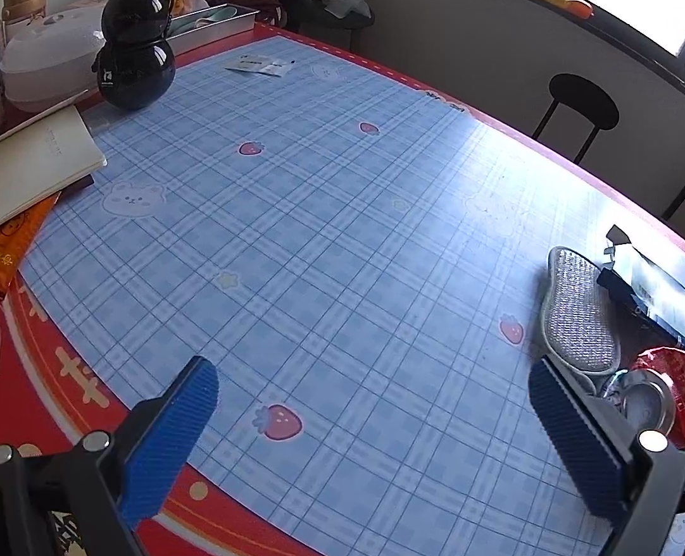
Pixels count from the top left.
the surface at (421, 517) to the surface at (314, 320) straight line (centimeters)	16.1
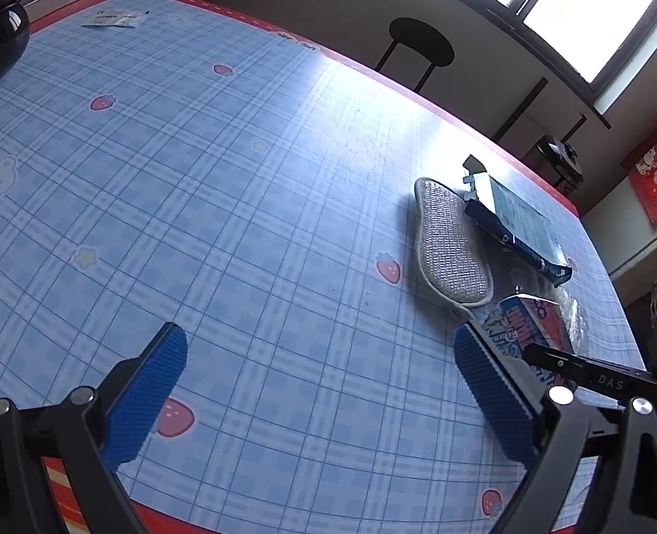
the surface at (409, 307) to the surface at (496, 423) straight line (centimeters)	20.3
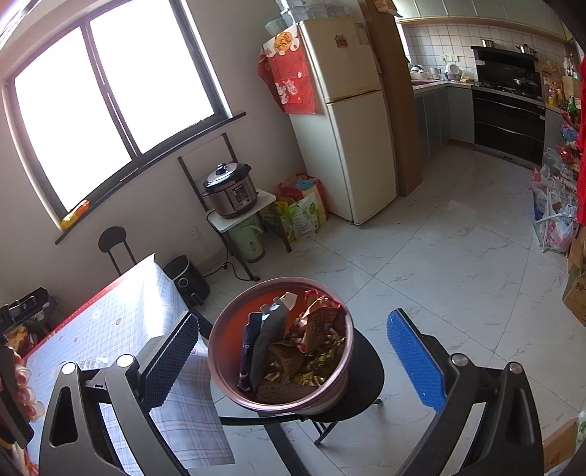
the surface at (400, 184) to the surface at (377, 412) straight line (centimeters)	153.5
